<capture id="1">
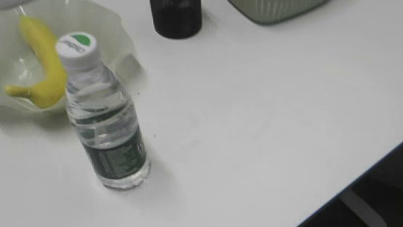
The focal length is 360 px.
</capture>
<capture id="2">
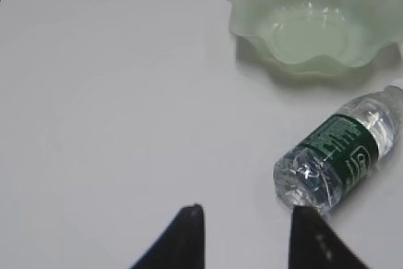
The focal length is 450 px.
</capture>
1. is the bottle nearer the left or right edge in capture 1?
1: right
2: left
2
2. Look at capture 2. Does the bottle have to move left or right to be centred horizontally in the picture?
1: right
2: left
2
